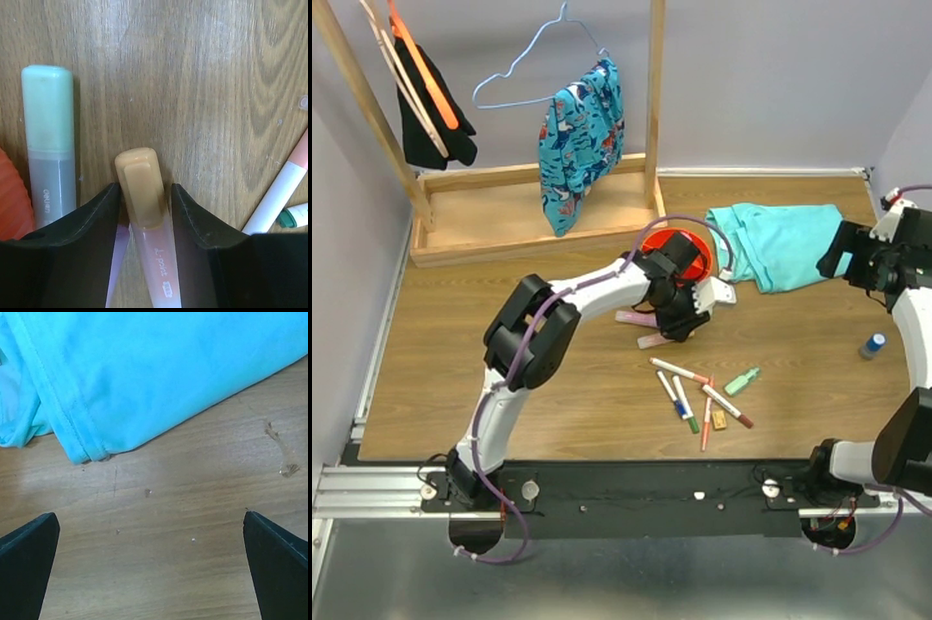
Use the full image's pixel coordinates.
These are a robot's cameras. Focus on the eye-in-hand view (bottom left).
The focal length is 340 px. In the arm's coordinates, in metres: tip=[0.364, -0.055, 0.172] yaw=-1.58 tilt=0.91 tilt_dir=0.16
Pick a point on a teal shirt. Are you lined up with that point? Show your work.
Teal shirt: at (160, 345)
Where the gripper would land if it went straight down: (195, 501)
Gap right in the image: about -0.024 m
Gap up in the image: about 0.134 m
Image right, in the arm's axes = (cos(yaw), sin(yaw)) = (cos(-1.58), sin(-1.58)) = (-0.009, -1.000)
Image up, in the arm's axes = (-sin(yaw), cos(yaw)) = (1.000, -0.009)
Move = gap right * image right + gap up * image up = -0.024 * (-0.009, -1.000) + 0.134 * (1.000, -0.009) = (0.134, 0.023) m
Goal = tip + move = (0.364, -0.055) + (0.134, 0.023) = (0.498, -0.032) m
Distance to move = sqrt(0.134^2 + 0.023^2) = 0.136 m
Lined up (within 0.02 m)? 0.136 >= 0.02, so no
